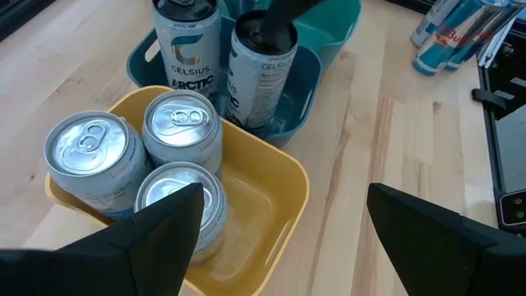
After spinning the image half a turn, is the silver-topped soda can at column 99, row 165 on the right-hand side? yes
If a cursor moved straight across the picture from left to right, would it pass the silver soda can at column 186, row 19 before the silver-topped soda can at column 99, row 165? no
